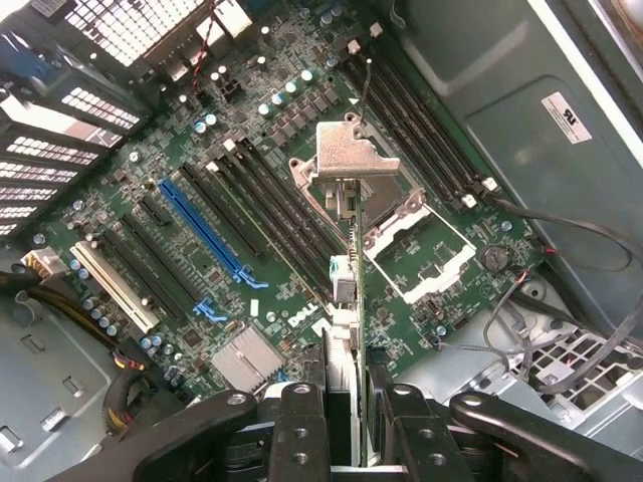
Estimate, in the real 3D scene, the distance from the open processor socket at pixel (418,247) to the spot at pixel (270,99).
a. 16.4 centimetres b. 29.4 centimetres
a
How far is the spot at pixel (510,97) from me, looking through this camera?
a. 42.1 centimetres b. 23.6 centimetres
b
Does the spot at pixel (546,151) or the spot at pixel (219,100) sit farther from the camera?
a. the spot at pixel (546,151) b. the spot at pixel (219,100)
b
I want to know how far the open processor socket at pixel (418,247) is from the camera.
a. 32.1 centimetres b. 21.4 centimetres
a
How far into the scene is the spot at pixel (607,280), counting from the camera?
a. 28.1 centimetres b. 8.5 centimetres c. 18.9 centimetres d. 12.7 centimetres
a
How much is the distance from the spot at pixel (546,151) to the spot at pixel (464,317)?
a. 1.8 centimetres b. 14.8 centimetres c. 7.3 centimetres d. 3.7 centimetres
b
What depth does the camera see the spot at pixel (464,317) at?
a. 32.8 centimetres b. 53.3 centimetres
a
